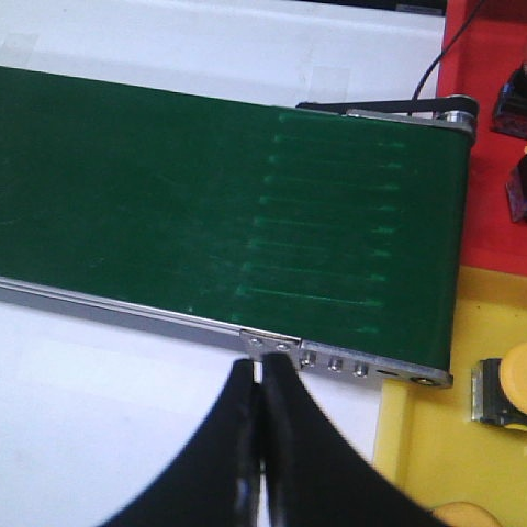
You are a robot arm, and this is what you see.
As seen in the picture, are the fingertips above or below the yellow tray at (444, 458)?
above
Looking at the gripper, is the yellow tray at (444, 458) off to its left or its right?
right
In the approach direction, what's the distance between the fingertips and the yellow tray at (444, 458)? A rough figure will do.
about 16 cm
